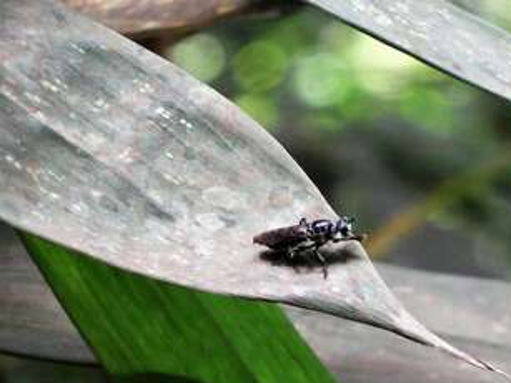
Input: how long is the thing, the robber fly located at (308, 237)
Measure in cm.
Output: 1.5cm
